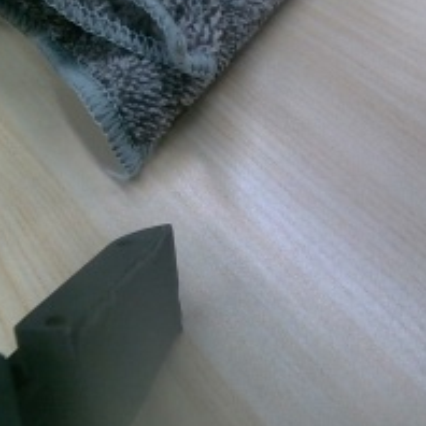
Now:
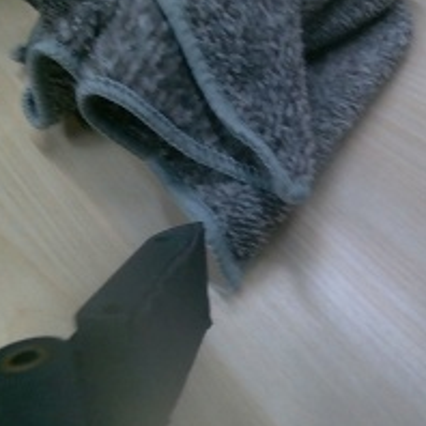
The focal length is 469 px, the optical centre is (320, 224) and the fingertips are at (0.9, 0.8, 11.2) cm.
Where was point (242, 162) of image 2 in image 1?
[139, 33]
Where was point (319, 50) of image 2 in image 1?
out of view
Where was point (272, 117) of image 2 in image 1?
out of view
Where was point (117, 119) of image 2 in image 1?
out of view
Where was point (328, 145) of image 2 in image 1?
[241, 23]
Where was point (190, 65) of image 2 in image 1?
out of view
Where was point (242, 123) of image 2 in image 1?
out of view
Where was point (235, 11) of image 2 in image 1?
out of view
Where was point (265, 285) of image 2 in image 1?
[170, 174]
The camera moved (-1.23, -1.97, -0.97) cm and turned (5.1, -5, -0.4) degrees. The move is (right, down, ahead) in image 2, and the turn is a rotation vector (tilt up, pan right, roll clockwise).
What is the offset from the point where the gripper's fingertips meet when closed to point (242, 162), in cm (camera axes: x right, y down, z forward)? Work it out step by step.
Same point in image 1: (139, 33)
Lens distortion: small
Without the rotation = (139, 33) rotated by (-5.1, 5, 0.4) degrees = (190, 84)
Disparity in y = 84 - 162 = -78 px
Pixels from centre = 84 - 224 = -140 px
Depth = (focal length * move down - pixels from centre * move ahead) / disparity = (469 * (-1.97) - (-140) * (-0.97)) / (-78) = (-923.93 - 135.8) / (-78) = -1059.73 / (-78) = 13.6 cm
Right of the camera = (x - centre x) * depth / focal length = (242 - 320) * 13.6 / 469 = -2.3 cm
Down from the camera = (y - centre y) * depth / focal length = (162 - 224) * 13.6 / 469 = -1.8 cm
Offset = (right, down, depth) - fingertips = (-2.3, -1.8, 13.6) - (0.9, 0.8, 11.2) = (-3.2, -2.6, 2.4) cm
Between the fingers? no
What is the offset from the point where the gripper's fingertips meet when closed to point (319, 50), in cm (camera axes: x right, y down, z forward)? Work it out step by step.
Same point in image 1: out of view, so can't triangulate
Depth by eye ~ 17.1 cm
Right of the camera = (x - centre x) * depth / focal length = (319 - 320) * 17.1 / 469 = 0.0 cm
Down from the camera = (y - centre y) * depth / focal length = (50 - 224) * 17.1 / 469 = -6.3 cm
Offset = (right, down, depth) - fingertips = (0.0, -6.3, 17.1) - (0.9, 0.8, 11.2) = (-0.9, -7.1, 5.9) cm
Between the fingers? no
